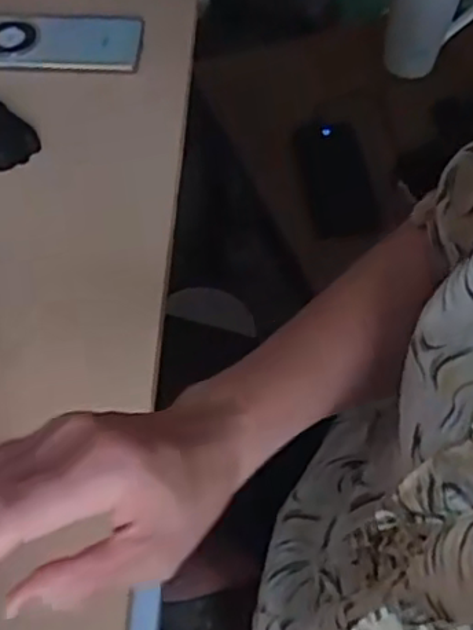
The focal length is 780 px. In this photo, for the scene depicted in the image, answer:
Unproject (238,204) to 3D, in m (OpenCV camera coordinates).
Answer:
(0.003, -0.174, 1.211)

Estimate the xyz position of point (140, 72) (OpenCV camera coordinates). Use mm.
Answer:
(-94, -239, 749)

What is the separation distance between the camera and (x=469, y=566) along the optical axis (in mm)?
309

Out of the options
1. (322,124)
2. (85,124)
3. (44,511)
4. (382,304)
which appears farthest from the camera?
(322,124)

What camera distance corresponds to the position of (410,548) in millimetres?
358

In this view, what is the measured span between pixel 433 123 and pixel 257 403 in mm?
687

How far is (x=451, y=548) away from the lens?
319 mm

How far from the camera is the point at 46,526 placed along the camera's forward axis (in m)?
0.298

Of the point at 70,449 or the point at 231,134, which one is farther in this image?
the point at 231,134

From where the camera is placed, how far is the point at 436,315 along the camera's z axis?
0.360 m

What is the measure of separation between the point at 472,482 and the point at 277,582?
0.802ft

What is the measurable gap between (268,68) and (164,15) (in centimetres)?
40.1

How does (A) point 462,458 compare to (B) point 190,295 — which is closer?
(A) point 462,458

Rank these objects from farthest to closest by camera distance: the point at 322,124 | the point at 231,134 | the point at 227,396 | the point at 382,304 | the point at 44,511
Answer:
the point at 231,134
the point at 322,124
the point at 382,304
the point at 227,396
the point at 44,511

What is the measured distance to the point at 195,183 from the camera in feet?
3.790

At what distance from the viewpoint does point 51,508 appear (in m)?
0.298

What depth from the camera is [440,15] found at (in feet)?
3.380

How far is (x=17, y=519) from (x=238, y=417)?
12.3cm

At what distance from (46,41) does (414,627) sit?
0.649 m

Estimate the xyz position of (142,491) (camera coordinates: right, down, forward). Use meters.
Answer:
(-0.038, 0.071, 0.312)

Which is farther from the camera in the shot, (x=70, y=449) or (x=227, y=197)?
(x=227, y=197)

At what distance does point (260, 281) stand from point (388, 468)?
2.690 feet

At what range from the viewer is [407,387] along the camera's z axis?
1.232 ft
